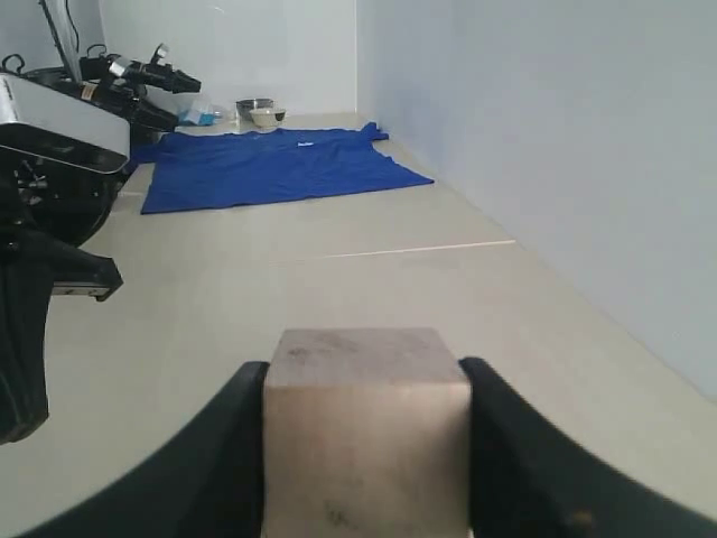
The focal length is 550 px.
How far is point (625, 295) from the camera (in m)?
0.60
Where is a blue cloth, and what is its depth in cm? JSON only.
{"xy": [227, 170], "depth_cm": 121.0}
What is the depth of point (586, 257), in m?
0.66
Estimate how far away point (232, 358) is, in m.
0.58
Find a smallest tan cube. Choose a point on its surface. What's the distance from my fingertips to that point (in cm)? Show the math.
Where the fingertips would meet: pixel (363, 404), depth: about 12.0 cm
Smallest tan cube: pixel (366, 406), depth: about 9.8 cm
Ahead = object depth - fingertip depth = 9.8 - 12.0 = -2.2 cm
Right of the fingertips: about 0.0 cm
Down from the fingertips: about -0.6 cm
Distance = sqrt(ahead^2 + right^2 + down^2) = sqrt((-2.2)^2 + 0.0^2 + (-0.6)^2) = 2.3 cm
